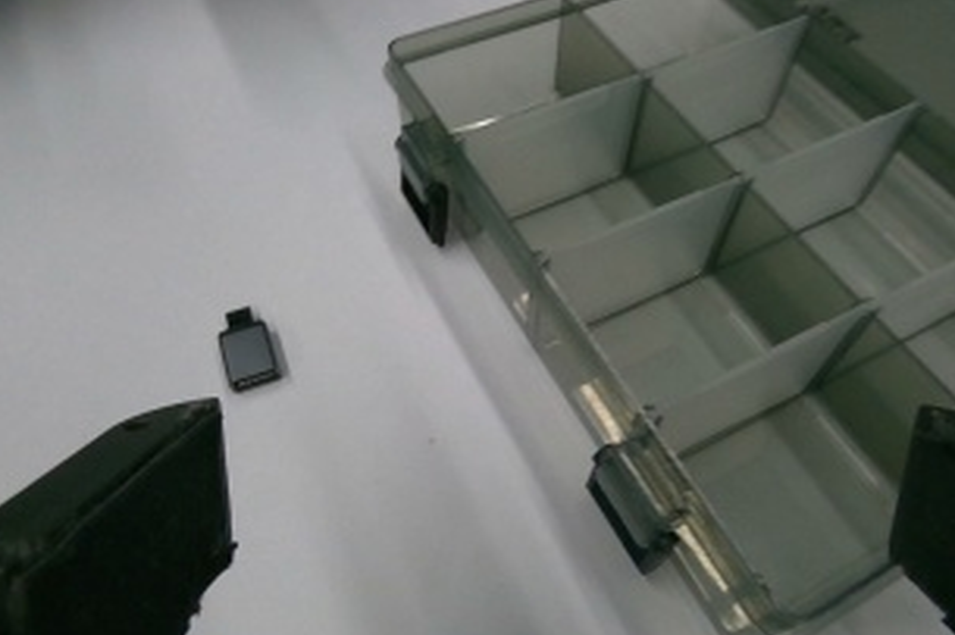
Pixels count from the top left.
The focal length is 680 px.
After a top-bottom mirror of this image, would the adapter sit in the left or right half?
Left
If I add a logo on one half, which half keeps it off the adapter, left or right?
Right
